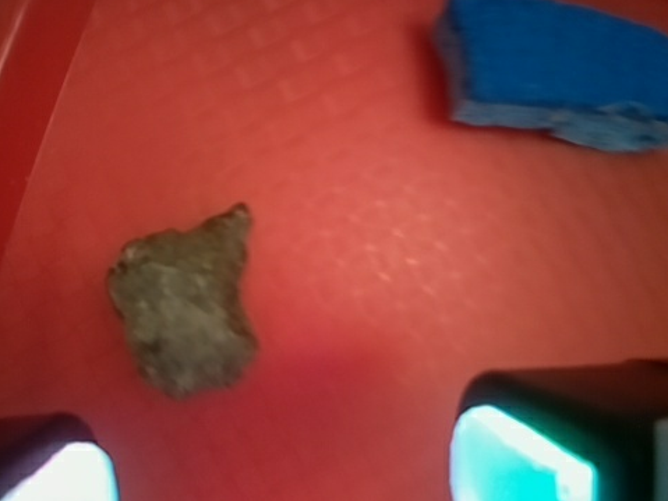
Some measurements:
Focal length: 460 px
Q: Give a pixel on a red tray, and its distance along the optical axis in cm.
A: (324, 42), 11.6 centimeters
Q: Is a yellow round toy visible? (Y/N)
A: N.
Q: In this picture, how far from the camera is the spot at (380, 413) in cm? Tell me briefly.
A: About 11.2 centimeters from the camera.
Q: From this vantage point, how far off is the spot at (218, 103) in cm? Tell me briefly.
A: The camera is 11.0 centimeters from the spot at (218, 103).
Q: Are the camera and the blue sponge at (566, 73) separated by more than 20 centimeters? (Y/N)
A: N.
